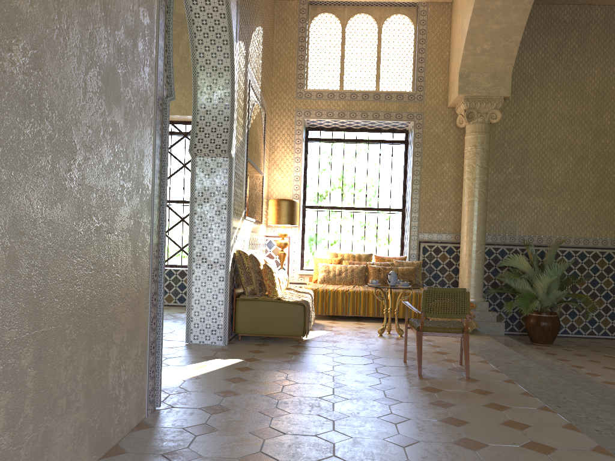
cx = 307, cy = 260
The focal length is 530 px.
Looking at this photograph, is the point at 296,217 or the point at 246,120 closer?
the point at 246,120

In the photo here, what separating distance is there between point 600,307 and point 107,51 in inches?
522

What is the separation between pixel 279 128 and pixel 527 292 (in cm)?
717

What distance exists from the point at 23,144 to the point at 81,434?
2.04 meters

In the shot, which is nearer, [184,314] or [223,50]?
[223,50]

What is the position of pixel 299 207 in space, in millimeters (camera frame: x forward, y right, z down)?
(13704, -209, -1361)

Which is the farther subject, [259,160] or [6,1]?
[259,160]

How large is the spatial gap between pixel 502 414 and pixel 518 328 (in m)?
8.60

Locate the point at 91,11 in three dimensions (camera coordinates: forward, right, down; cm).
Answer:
(366, -148, -171)

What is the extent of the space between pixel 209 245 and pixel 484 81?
777 centimetres

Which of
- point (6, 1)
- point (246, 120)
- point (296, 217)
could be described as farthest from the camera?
point (296, 217)

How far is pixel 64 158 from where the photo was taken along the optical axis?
3.37 meters

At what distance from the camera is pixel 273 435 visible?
4728 mm

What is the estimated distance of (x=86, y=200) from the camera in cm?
369

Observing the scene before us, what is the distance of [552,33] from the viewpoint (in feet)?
43.7

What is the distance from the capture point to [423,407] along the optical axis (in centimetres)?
572

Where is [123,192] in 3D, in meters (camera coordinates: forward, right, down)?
(4.33, -1.50, -0.55)

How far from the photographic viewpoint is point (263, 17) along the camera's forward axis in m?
11.8

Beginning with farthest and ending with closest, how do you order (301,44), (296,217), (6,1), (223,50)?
(301,44) → (296,217) → (223,50) → (6,1)

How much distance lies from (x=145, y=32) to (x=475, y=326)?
9.27 meters

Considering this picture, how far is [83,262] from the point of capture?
3.67 meters

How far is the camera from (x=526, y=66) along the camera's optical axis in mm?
13355

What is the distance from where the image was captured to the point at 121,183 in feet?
14.0
